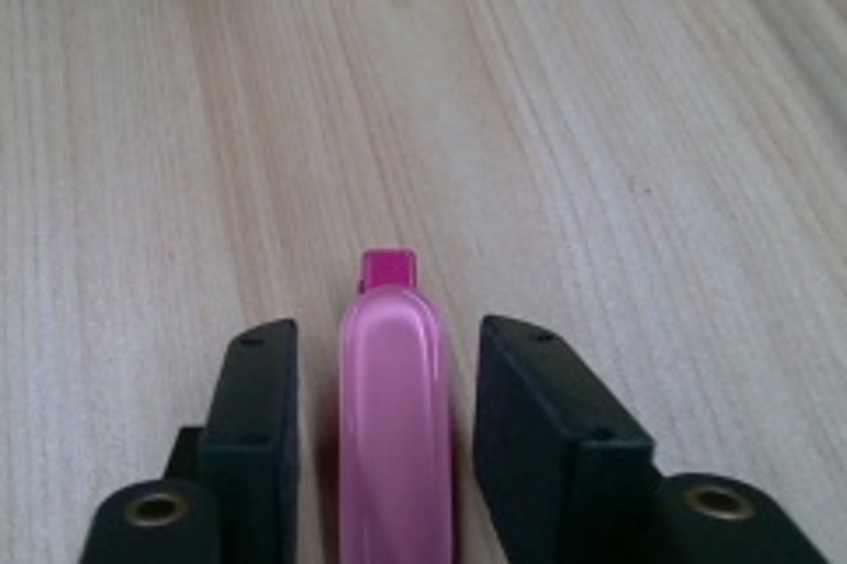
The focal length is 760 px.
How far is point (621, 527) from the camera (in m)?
0.071
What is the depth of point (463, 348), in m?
0.109
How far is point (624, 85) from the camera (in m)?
0.141
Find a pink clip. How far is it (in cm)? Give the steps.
Position in the image: (393, 390)
Edge pixels: (341, 436), (449, 436)
Span in pixels = 449 − 341 = 108 px
Actual span ≈ 1.3 cm
Depth = focal length × actual span / span in pixels = 760 × 1.3 / 108 = 9.1 cm
